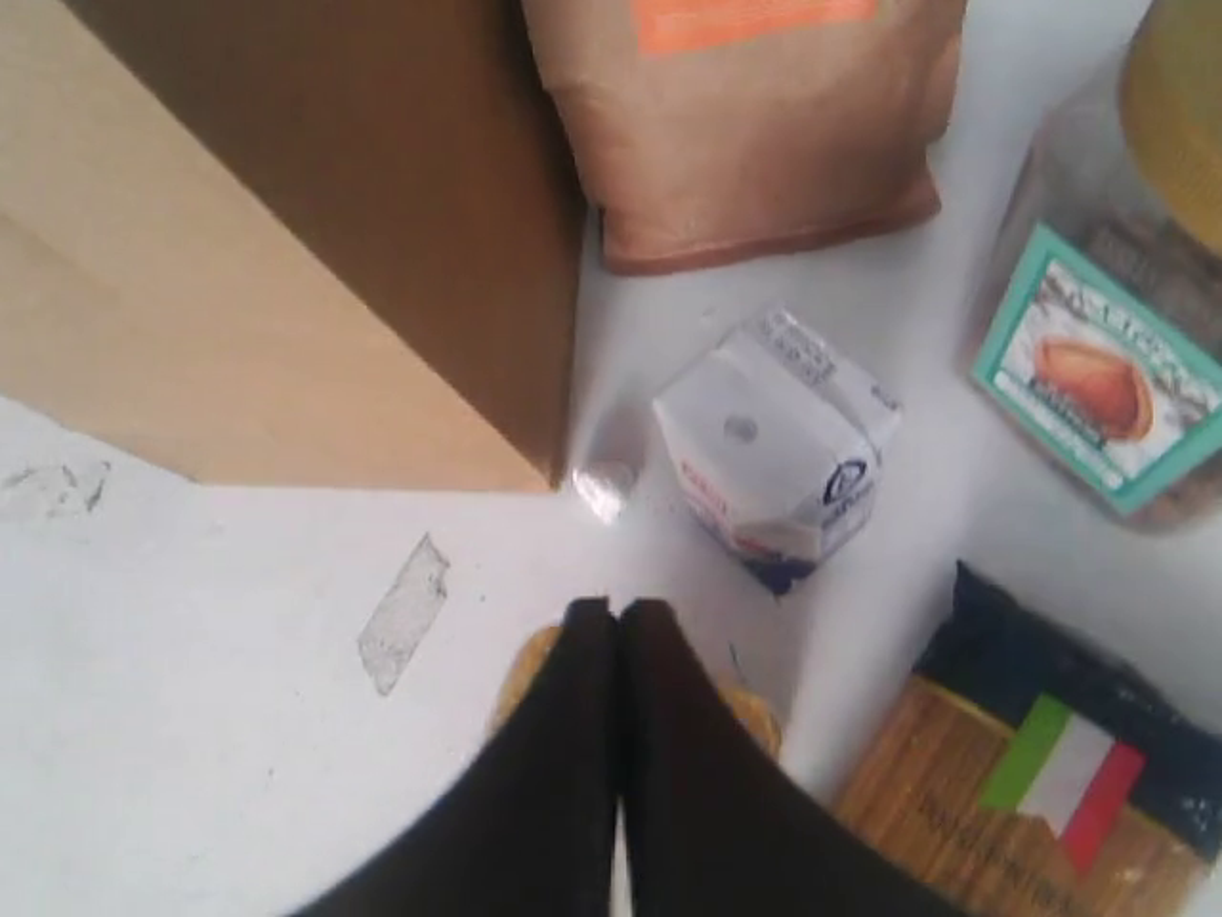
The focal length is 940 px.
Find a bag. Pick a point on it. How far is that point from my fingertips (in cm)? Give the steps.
Where the fingertips would meet: pixel (621, 667), depth ≈ 12.0 cm
Bag: pixel (739, 128), depth ≈ 28.2 cm
Forward = object depth − fingertip depth = 28.2 − 12.0 = 16.2 cm
Right of the fingertips ≈ 3.8 cm
Down from the fingertips ≈ -11.8 cm
Straight-line distance = √(forward² + right² + down²) = √(16.2² + 3.8² + (-11.8)²) = 20.4 cm
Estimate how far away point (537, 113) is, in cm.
30.4
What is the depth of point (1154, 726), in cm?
25.0
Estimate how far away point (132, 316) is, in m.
0.20
